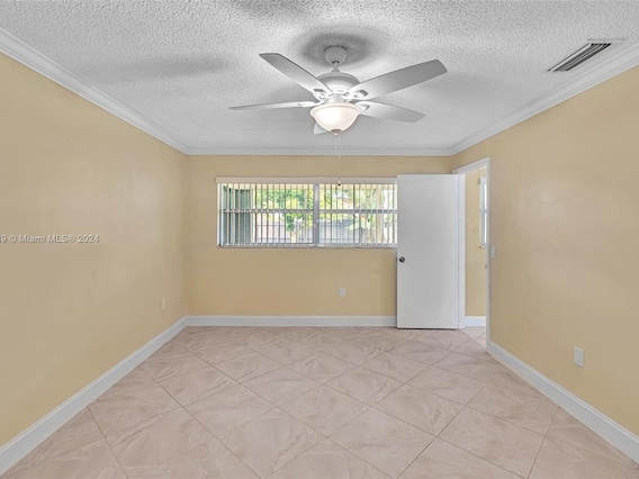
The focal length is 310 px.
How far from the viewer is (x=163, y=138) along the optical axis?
11.4 ft

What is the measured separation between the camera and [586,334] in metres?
2.15

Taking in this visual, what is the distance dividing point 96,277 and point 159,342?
1.28 metres

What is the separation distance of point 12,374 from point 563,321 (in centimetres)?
360

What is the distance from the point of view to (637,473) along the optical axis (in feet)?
5.63

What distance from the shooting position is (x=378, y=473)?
65.7 inches

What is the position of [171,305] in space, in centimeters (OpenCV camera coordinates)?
(-179, 80, 374)

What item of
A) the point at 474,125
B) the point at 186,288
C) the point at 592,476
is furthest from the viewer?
the point at 186,288

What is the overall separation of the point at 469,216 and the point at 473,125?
57.6 inches

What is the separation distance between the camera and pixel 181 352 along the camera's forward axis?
327 cm

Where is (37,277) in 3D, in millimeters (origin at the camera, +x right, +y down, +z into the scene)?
(-1737, 233, 1890)

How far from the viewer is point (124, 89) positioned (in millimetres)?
2335

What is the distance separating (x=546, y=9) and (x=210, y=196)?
372cm

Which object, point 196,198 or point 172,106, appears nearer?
point 172,106

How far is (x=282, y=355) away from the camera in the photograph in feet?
10.5

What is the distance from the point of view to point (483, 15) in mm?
1533

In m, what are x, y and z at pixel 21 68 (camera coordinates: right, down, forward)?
(-1.74, -1.00, 1.79)

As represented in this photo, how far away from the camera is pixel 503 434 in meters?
2.00

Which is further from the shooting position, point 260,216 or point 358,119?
point 260,216

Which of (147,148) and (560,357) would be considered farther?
(147,148)

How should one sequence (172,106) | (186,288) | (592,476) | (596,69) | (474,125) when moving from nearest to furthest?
(592,476) < (596,69) < (172,106) < (474,125) < (186,288)

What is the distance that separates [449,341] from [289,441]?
8.06 ft

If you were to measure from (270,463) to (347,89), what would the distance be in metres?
2.13
